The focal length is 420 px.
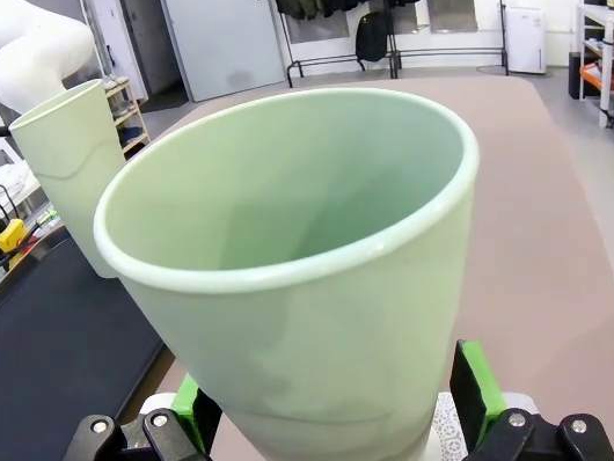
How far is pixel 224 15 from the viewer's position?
372.8cm

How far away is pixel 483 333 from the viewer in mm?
224

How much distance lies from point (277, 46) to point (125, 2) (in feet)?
6.796

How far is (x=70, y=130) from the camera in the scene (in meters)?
0.268

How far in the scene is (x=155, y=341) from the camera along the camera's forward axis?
0.899ft

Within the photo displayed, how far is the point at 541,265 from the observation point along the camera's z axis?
253 millimetres

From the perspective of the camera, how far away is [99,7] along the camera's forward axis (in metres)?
3.966

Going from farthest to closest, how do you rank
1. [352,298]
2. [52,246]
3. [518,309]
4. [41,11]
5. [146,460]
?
[41,11] → [52,246] → [518,309] → [146,460] → [352,298]

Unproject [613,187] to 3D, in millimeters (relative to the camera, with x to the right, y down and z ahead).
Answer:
(1452, -215, 1623)

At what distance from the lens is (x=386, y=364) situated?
0.079 metres

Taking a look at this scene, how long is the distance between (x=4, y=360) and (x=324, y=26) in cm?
396.9

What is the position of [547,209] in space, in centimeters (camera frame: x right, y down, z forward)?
(19.3, -1.8, 30.0)

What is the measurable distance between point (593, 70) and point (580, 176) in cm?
107.4

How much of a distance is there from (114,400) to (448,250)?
0.805ft

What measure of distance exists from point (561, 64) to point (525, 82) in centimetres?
350.9

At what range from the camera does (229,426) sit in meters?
0.209

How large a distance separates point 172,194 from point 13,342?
31.5 centimetres

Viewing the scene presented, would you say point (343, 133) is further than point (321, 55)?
No

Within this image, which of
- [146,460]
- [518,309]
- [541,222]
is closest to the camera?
[146,460]

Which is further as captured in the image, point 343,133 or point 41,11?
point 41,11

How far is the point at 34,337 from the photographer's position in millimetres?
302

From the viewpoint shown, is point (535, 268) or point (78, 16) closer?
point (535, 268)

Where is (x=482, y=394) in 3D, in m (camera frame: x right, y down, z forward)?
(0.049, 0.046, 0.105)
